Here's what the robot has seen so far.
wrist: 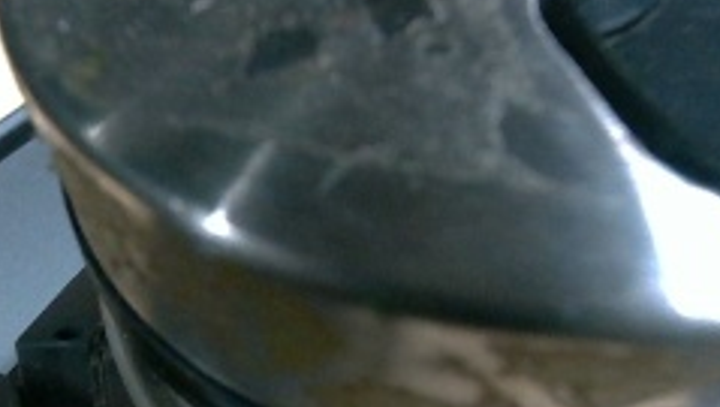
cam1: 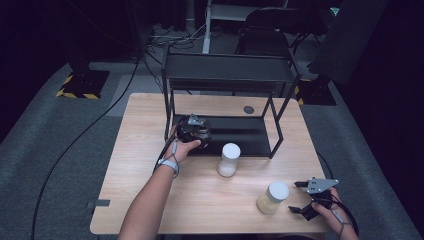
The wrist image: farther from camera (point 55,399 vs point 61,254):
Point 61,254
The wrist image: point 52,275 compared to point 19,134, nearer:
Point 52,275
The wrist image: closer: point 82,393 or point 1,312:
Point 82,393
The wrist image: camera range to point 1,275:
18.8 centimeters
